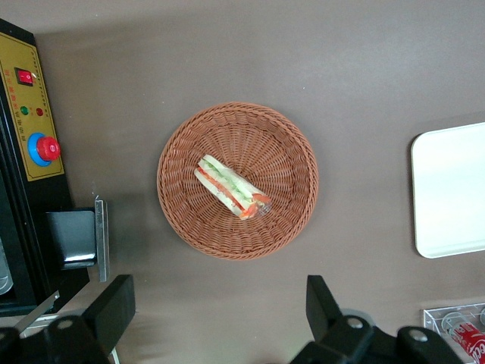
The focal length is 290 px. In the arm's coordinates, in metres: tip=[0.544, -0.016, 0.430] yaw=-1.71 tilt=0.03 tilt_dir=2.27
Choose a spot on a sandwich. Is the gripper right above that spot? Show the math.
Sandwich: pixel (231, 186)
Going straight down, the gripper lands at: (239, 180)
Offset right in the picture ≈ -0.014 m
Offset up in the picture ≈ -0.010 m
Picture right, in the arm's axes = (cos(yaw), sin(yaw)) = (cos(-1.71), sin(-1.71)) = (-0.139, -0.990)
Picture up, in the arm's axes = (-sin(yaw), cos(yaw)) = (0.990, -0.139)
Move = offset right * picture right + offset up * picture up = -0.014 * (-0.139, -0.990) + (-0.010) * (0.990, -0.139) = (-0.008, 0.015) m
Goal = tip + move = (0.544, -0.016) + (-0.008, 0.015) = (0.536, -0.001) m
Distance to move = sqrt((-0.008)^2 + 0.015^2) = 0.017 m
Lined up (within 0.02 m)? 0.017 < 0.02, so yes
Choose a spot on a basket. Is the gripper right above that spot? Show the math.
Basket: pixel (288, 143)
Going straight down, the gripper lands at: (239, 180)
Offset right in the picture ≈ 0.089 m
Offset up in the picture ≈ 0.057 m
Picture right, in the arm's axes = (cos(yaw), sin(yaw)) = (cos(-1.71), sin(-1.71)) = (-0.139, -0.990)
Picture up, in the arm's axes = (-sin(yaw), cos(yaw)) = (0.990, -0.139)
Move = offset right * picture right + offset up * picture up = 0.089 * (-0.139, -0.990) + 0.057 * (0.990, -0.139) = (0.044, -0.096) m
Goal = tip + move = (0.544, -0.016) + (0.044, -0.096) = (0.588, -0.112) m
Distance to move = sqrt(0.044^2 + (-0.096)^2) = 0.106 m
Lined up (within 0.02 m)? 0.106 >= 0.02, so no
